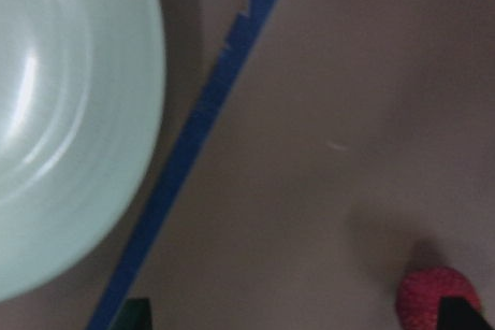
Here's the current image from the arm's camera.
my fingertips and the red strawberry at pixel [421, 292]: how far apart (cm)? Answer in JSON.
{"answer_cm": 5.6}
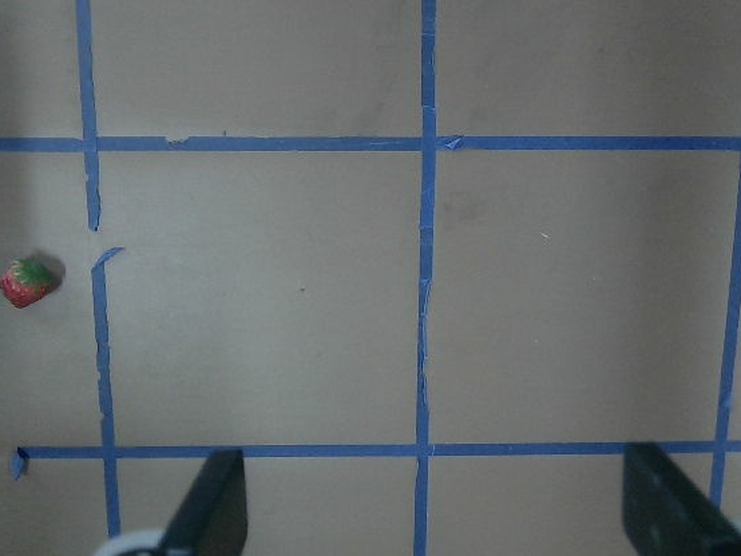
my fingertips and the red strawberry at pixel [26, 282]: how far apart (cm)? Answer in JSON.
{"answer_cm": 38.1}
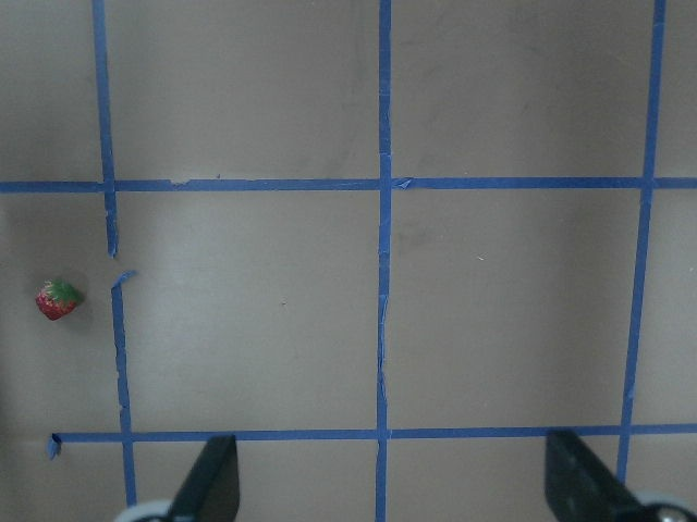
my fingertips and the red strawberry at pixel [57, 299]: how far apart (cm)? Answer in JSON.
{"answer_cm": 38.1}
